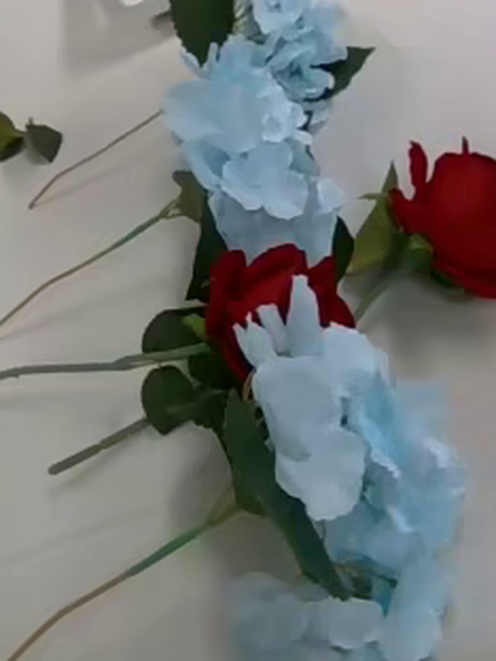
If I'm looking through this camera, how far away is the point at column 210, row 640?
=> roughly 41.2 cm
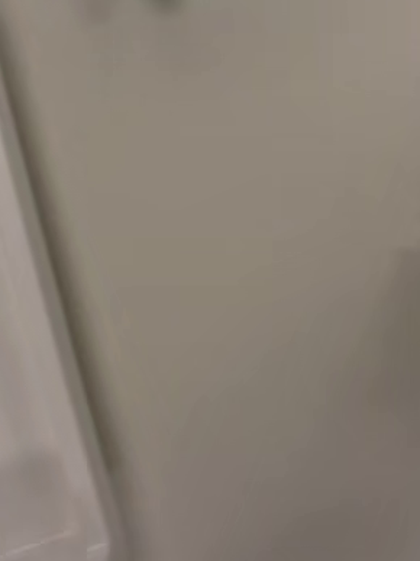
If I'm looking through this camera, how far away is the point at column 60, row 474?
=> roughly 34.0 cm
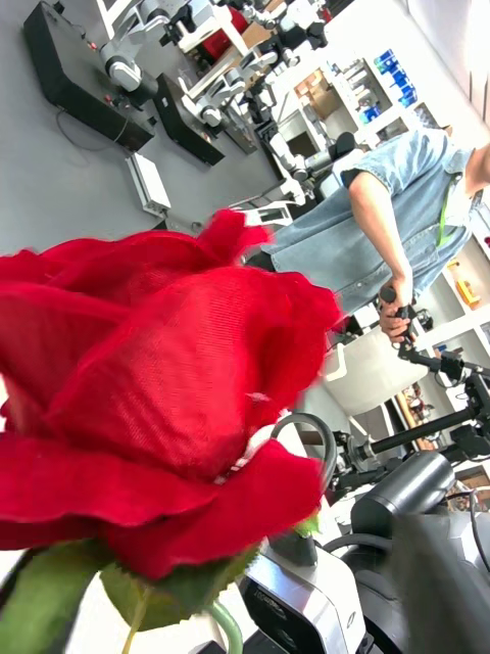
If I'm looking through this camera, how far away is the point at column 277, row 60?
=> roughly 289.3 cm
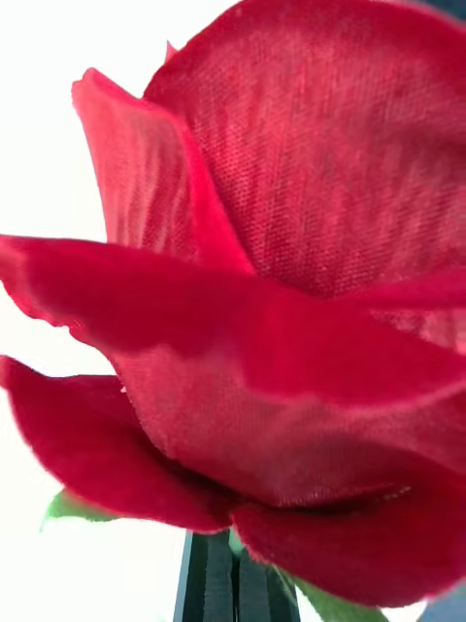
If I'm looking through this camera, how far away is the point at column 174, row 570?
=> roughly 33.3 cm
